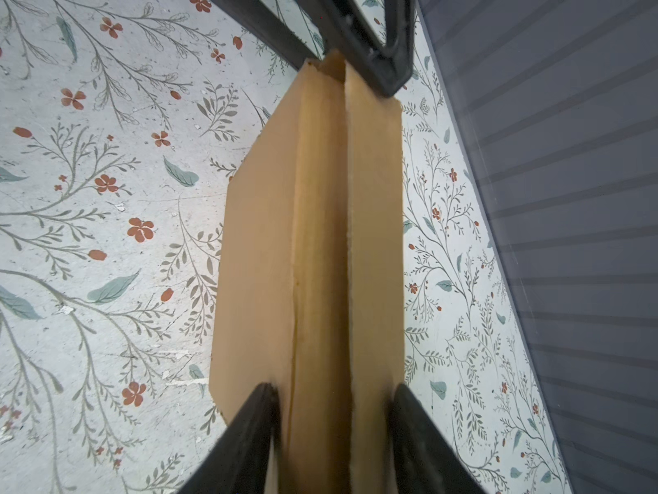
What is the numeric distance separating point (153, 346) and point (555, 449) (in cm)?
61.1

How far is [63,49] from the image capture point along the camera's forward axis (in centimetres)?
19.2

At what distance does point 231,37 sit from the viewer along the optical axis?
25.7 cm

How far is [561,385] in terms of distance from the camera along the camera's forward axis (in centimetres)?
46.8

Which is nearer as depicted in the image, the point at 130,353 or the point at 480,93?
the point at 130,353

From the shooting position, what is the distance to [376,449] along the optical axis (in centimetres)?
9.0

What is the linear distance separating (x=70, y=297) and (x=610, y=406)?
665 millimetres

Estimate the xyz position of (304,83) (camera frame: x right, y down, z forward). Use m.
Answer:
(-0.010, -0.062, 0.112)

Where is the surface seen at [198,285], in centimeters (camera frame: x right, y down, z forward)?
(-10.1, 2.7, 21.8)

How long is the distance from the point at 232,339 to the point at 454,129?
17.03 inches

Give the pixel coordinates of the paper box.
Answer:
(259, 256)

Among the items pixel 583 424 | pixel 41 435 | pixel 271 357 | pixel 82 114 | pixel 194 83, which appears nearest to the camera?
pixel 271 357

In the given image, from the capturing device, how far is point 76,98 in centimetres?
19.3

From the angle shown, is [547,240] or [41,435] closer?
[41,435]

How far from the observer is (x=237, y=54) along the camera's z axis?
258 mm

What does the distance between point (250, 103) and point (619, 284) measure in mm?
504

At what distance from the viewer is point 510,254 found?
1.535ft

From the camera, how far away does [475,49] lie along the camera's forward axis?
413mm
